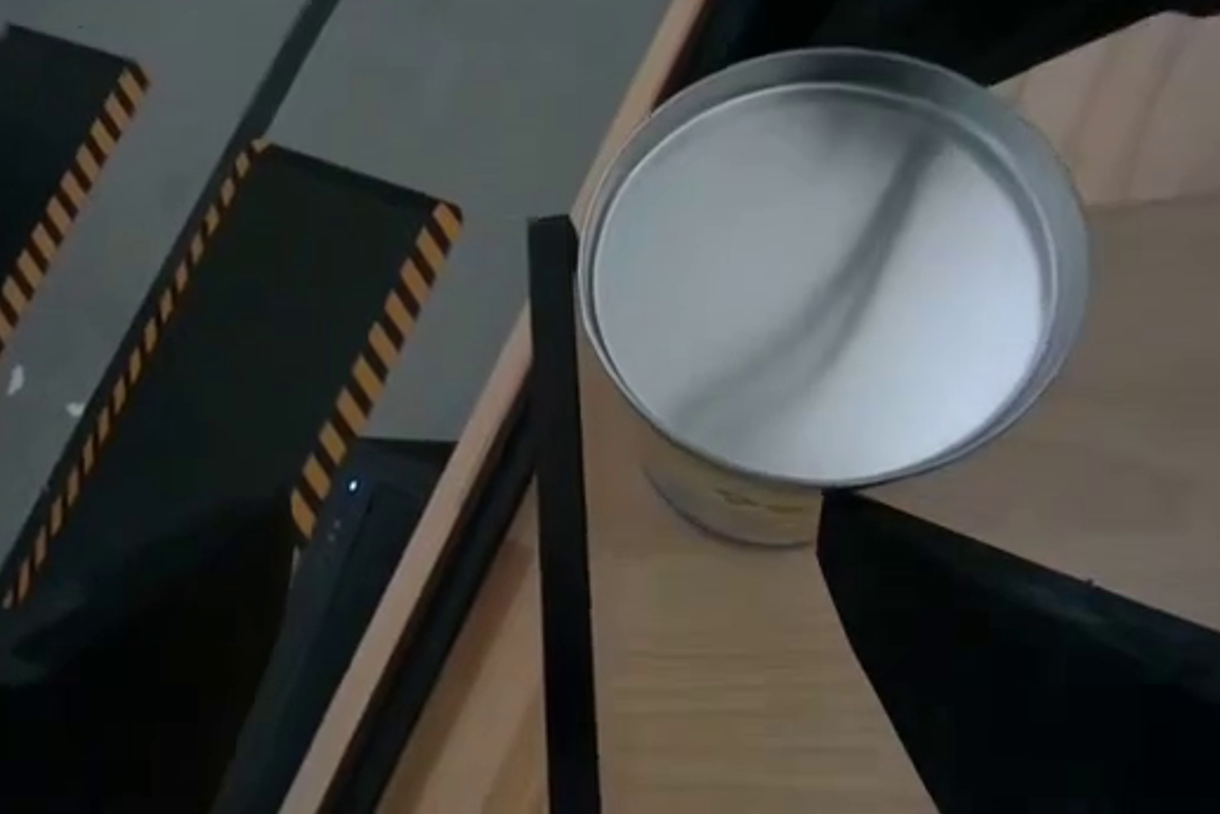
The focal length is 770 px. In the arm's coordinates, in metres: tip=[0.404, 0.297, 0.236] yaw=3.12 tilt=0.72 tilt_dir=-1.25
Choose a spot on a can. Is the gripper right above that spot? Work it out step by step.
Can: at (834, 251)
Where the gripper would land: (651, 585)
Error right in the image ≈ 0.039 m
Error up in the image ≈ 0.039 m
Image right, in the arm's axes = (cos(yaw), sin(yaw)) = (cos(3.12), sin(3.12)) = (-1.000, 0.022)
Image up, in the arm's axes = (-sin(yaw), cos(yaw)) = (-0.022, -1.000)
Move = error right · image right + error up · image up = 0.039 · (-1.000, 0.022) + 0.039 · (-0.022, -1.000) = (-0.040, -0.038) m
New position = tip + move = (0.404, 0.297) + (-0.040, -0.038) = (0.364, 0.259) m
Length of the move = √((-0.040)² + (-0.038)²) = 0.055 m
Lined up (within 0.02 m)? 0.055 ≥ 0.02, so no
